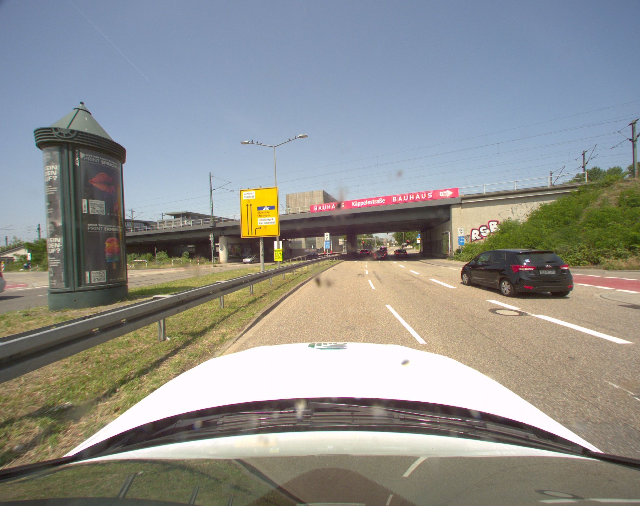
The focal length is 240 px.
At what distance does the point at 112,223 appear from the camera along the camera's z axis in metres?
6.52

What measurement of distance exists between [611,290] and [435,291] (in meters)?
5.79

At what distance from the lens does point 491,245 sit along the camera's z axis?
69.3ft

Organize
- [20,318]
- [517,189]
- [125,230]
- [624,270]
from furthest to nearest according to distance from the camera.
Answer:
[517,189] → [624,270] → [125,230] → [20,318]

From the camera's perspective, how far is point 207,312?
5.76 meters

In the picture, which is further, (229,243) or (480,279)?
(229,243)

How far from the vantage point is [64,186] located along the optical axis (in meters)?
5.87

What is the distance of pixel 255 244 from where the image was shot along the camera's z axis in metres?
50.9

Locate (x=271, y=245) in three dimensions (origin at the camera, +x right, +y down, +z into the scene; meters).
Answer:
(-12.83, -1.40, 57.69)

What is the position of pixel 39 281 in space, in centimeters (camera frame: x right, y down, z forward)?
(-1132, 117, 951)

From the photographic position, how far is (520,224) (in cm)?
2101

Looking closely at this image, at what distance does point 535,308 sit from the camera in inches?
251

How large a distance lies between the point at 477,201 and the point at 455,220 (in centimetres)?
277

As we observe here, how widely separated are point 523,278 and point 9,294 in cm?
1756

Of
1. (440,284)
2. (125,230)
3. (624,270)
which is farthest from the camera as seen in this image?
(624,270)

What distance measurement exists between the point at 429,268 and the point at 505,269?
1227 cm

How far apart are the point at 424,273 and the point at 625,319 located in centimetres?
1127

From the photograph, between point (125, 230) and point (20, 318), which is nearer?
point (20, 318)

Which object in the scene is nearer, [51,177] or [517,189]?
[51,177]

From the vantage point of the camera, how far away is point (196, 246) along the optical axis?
237 ft

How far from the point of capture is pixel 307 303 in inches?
289

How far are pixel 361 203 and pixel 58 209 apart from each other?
27138 millimetres

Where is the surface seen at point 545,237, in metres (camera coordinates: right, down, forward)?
(16.07, -0.99, 17.44)
